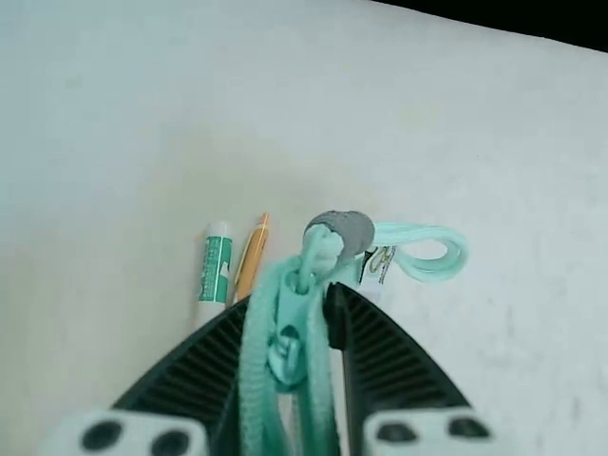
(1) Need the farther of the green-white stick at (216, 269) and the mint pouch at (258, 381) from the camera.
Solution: the green-white stick
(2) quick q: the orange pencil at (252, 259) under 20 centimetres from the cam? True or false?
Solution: false
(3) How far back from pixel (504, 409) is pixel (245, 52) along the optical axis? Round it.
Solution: about 7 centimetres
